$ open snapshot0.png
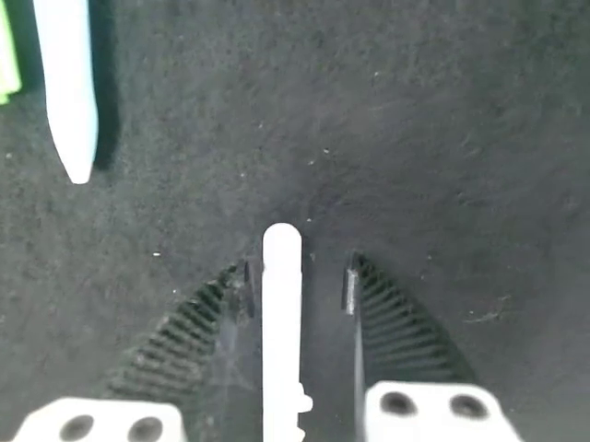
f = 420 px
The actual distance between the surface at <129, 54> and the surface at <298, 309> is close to 0.09 metres.
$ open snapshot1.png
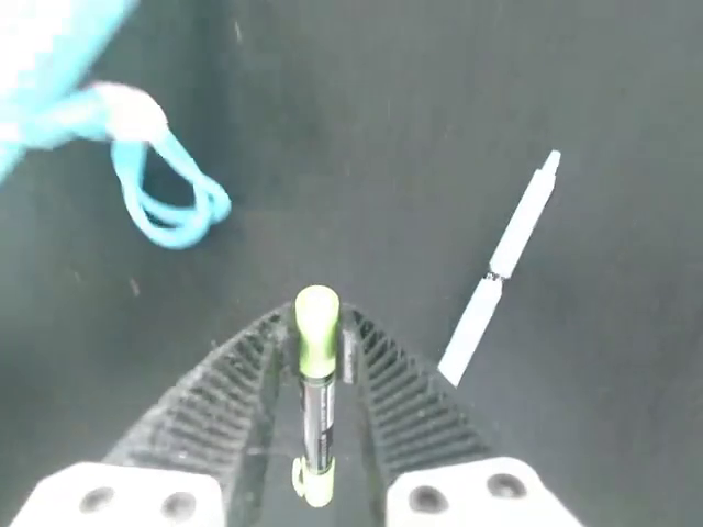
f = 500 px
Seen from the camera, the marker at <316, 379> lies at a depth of 0.13 metres.
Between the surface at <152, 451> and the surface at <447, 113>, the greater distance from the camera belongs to the surface at <447, 113>.
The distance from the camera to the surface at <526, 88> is 0.26 metres.
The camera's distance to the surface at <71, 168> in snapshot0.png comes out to 0.12 metres.
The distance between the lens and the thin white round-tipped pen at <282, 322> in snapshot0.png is 0.14 metres.
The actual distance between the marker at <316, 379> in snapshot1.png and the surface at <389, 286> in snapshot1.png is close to 0.13 metres.
